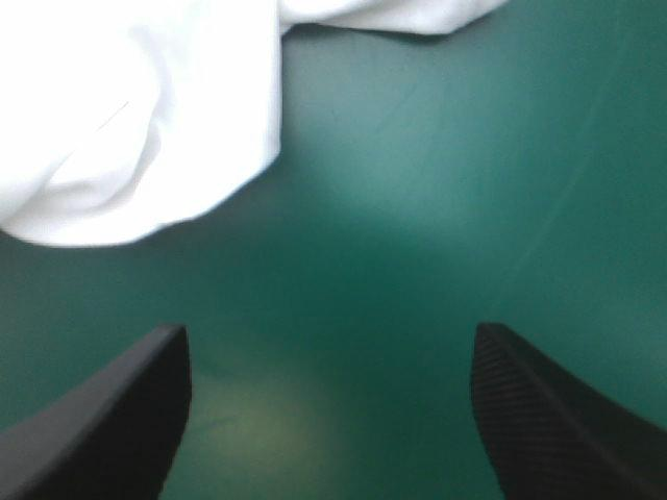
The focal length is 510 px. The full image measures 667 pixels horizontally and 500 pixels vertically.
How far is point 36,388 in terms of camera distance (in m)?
0.20

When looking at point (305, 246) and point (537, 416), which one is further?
point (305, 246)

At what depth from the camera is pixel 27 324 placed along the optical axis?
196 mm

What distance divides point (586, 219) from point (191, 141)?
15.1cm

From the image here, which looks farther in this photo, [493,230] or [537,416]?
[493,230]

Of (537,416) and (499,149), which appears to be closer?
(537,416)

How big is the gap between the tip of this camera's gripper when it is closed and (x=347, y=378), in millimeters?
89

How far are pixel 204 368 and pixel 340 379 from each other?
5.3 centimetres

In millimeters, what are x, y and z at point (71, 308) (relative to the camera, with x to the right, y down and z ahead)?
(-97, 32, 196)

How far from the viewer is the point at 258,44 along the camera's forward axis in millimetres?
180

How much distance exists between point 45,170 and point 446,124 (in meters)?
0.14

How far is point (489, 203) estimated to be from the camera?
19.6 cm

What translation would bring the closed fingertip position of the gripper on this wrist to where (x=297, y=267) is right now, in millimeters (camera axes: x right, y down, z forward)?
(-14, -15, 77)

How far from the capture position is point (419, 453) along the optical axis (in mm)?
208

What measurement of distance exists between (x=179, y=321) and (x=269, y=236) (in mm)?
48

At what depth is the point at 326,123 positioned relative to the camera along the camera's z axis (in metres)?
0.19

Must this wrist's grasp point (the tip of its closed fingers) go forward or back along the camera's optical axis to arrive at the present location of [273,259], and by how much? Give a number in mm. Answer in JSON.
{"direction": "forward", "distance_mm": 77}

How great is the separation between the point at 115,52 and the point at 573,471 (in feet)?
0.58

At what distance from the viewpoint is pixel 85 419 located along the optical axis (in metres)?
0.08

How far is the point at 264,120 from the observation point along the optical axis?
0.18 metres

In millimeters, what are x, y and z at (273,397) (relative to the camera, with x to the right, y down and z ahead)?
(-22, 68, 202)

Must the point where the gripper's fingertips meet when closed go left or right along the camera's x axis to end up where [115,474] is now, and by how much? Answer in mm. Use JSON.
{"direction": "left", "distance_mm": 36}

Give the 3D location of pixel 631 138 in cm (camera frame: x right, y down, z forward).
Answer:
(11.3, -3.2, 19.5)

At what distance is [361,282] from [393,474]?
0.08m

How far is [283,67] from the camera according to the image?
0.19m
